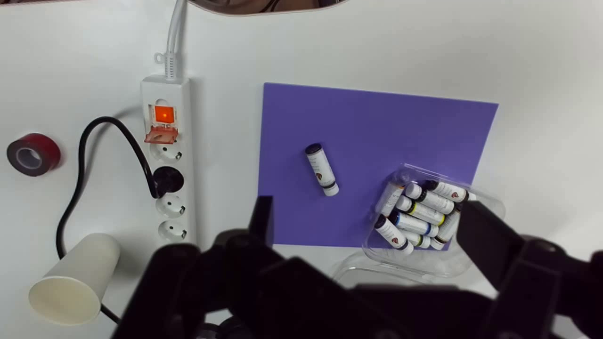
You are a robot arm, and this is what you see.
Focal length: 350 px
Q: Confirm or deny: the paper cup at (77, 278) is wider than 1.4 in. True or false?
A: true
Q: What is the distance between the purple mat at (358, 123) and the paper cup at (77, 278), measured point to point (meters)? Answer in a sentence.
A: As the crow flies, the purple mat at (358, 123) to the paper cup at (77, 278) is 0.443 m.
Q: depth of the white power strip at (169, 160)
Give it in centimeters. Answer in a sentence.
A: The distance between the lens and the white power strip at (169, 160) is 45.3 cm.
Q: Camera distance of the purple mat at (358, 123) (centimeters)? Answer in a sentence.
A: Looking through the camera, the purple mat at (358, 123) is about 48.3 cm away.
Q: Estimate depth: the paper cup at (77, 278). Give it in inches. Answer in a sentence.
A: Relative to the camera, the paper cup at (77, 278) sits at a depth of 18.8 in.
